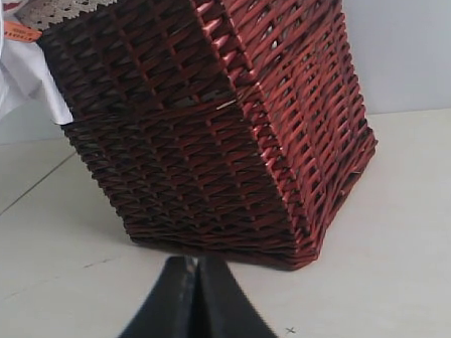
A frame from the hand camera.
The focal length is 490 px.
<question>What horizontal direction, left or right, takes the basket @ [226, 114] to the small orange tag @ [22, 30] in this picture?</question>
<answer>Left.</answer>
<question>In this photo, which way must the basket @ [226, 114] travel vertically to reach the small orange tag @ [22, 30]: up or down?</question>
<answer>Up.</answer>
